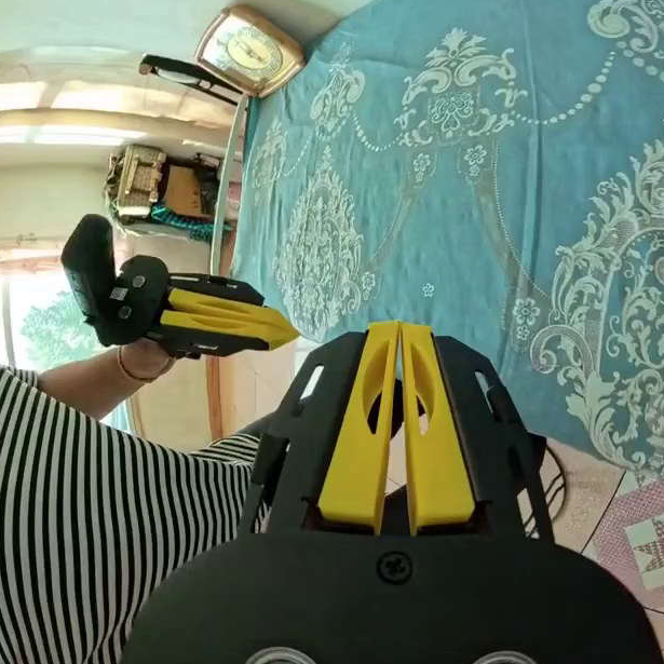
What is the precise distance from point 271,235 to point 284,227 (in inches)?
2.66

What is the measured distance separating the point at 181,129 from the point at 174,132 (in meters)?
0.045

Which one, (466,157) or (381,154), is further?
(381,154)

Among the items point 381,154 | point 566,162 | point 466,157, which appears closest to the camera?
point 566,162

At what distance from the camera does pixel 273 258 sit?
0.736 metres

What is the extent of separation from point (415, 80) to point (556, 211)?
322 millimetres

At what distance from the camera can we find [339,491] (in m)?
0.063

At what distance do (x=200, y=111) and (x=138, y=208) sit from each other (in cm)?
71.2

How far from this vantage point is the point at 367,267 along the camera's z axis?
46.8 centimetres

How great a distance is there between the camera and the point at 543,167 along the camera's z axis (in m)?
0.239

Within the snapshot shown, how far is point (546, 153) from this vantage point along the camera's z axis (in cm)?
23.3

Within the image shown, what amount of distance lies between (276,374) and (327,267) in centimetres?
139.7

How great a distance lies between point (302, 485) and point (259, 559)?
2.1cm

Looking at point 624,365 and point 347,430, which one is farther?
point 624,365

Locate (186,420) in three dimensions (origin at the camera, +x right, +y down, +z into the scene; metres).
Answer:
(-1.427, 0.825, 2.726)

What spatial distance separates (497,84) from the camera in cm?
26.5

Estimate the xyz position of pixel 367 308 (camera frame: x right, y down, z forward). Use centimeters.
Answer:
(5.5, -3.7, 46.9)

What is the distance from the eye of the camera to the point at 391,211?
0.423m

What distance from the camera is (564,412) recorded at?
23.4 centimetres

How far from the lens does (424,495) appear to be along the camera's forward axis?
0.059 m

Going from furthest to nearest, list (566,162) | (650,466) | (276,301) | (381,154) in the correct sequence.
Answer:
1. (276,301)
2. (381,154)
3. (566,162)
4. (650,466)

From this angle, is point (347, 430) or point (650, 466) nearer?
point (347, 430)

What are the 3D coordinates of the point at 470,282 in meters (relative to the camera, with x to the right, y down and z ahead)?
(0.159, -0.059, 0.324)
